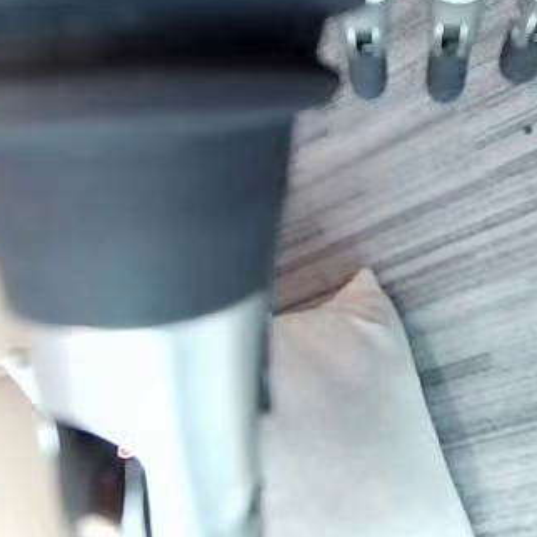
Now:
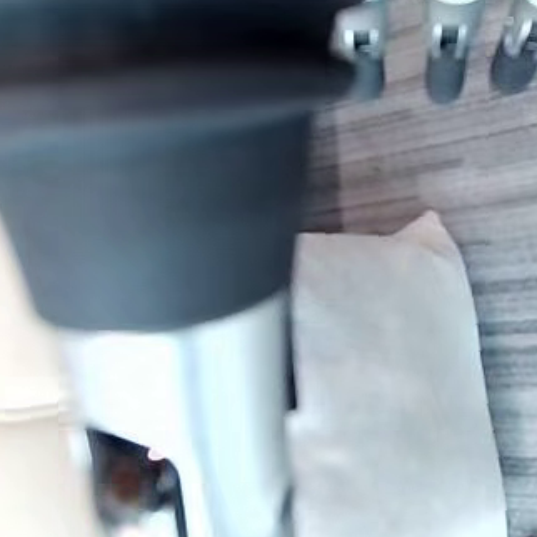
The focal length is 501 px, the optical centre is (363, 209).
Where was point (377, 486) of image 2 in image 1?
hidden
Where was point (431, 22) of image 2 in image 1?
on the gripper
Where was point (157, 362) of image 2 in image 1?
on the gripper
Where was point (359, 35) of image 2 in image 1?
on the gripper
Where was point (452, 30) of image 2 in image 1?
on the gripper
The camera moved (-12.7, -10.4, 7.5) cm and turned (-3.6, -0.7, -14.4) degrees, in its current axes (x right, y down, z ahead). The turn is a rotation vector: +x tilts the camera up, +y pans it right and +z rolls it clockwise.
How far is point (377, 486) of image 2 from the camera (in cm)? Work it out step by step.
Match in image 1: hidden, so can't triangulate
Depth by eye ≈ 36.1 cm
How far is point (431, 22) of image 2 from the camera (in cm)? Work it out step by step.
Match in image 1: it moves with the camera, so can't triangulate
Depth by eye ≈ 14.4 cm
